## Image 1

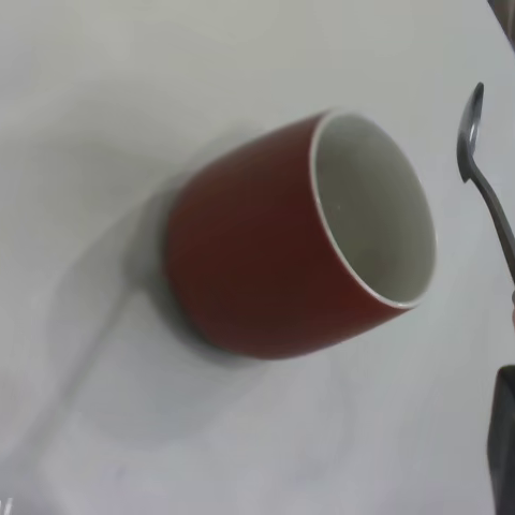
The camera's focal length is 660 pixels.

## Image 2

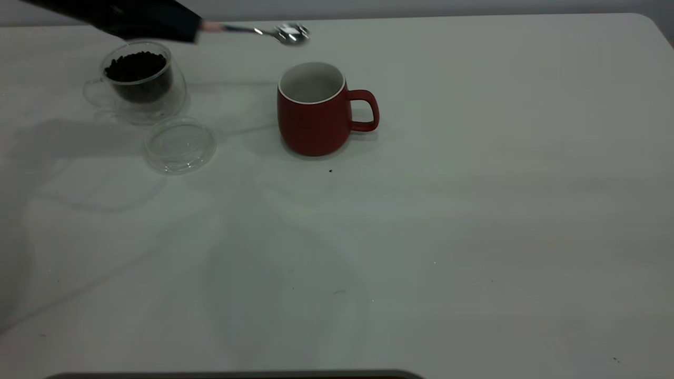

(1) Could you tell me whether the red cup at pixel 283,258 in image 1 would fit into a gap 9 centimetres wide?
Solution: No.
